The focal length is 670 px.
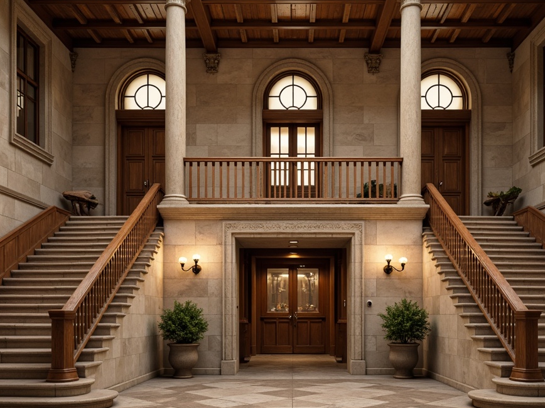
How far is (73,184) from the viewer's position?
1718 centimetres

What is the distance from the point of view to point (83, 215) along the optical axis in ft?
54.3

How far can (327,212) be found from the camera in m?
13.4

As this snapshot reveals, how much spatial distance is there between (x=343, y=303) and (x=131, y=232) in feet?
22.8

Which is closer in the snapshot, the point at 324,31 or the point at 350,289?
the point at 350,289

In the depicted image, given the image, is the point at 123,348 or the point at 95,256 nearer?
the point at 123,348

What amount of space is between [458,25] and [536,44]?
6.19ft

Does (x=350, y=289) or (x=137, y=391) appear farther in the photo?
(x=350, y=289)

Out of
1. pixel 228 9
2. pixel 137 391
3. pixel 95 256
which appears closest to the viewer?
pixel 137 391

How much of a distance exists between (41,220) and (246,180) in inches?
195

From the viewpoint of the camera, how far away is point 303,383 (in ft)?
36.9

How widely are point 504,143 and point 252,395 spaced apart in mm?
10477

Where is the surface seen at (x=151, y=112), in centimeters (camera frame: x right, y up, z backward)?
(-314, 237, -1737)

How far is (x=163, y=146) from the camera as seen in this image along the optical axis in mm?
17567

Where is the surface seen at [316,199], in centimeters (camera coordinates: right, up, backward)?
(91, 9, -1366)

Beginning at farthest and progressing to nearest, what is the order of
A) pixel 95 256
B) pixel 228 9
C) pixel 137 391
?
pixel 228 9 > pixel 95 256 > pixel 137 391

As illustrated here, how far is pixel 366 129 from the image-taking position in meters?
17.0

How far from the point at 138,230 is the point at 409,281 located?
5.40 metres

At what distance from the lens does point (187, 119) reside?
1710cm

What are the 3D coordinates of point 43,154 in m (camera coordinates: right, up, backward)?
(-5.16, 1.12, -15.18)

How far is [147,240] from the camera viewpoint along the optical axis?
12.9 meters

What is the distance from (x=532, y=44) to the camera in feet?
51.4

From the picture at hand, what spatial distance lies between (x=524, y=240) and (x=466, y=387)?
4.70 meters
